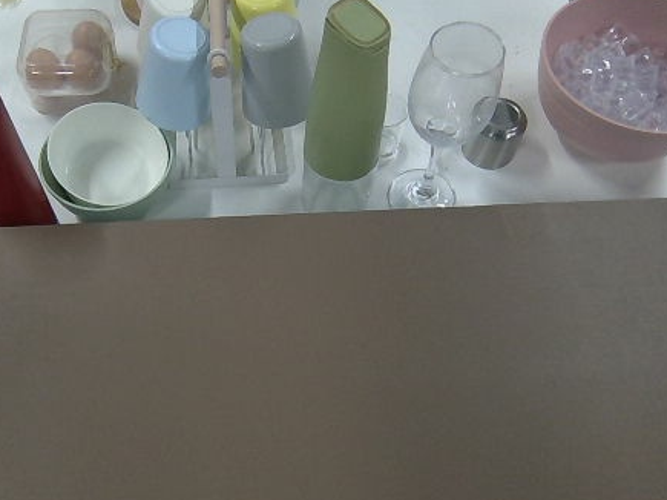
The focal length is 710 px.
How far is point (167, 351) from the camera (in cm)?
56.4
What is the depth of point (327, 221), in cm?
61.8
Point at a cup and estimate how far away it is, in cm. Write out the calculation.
Position in the image: (172, 88)
Endpoints: (173, 17), (173, 131)
Span in the image = 131 - 17 = 114 px
Physical span ≈ 10.2 cm
Depth = focal length · physical span / span in the image = 710 · 10.2 / 114 = 63.5 cm
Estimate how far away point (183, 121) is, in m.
0.690
